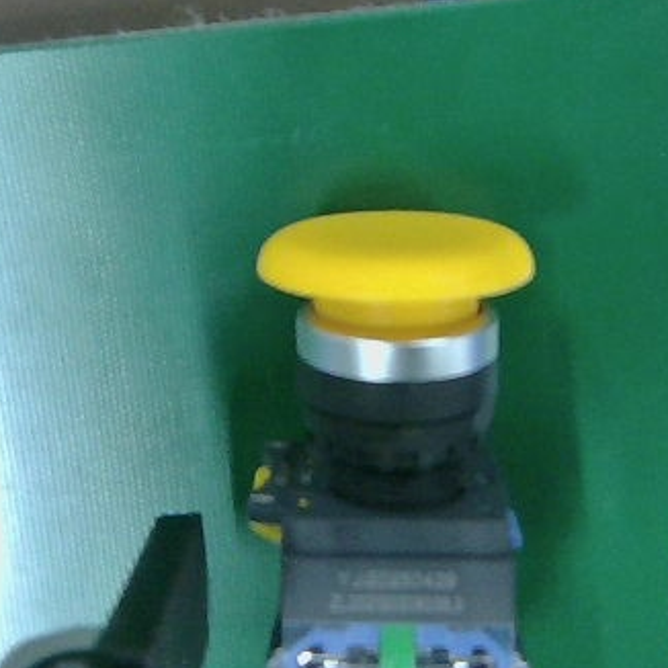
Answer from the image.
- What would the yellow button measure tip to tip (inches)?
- 1.6 inches.
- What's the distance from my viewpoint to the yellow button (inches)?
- 5.4 inches.
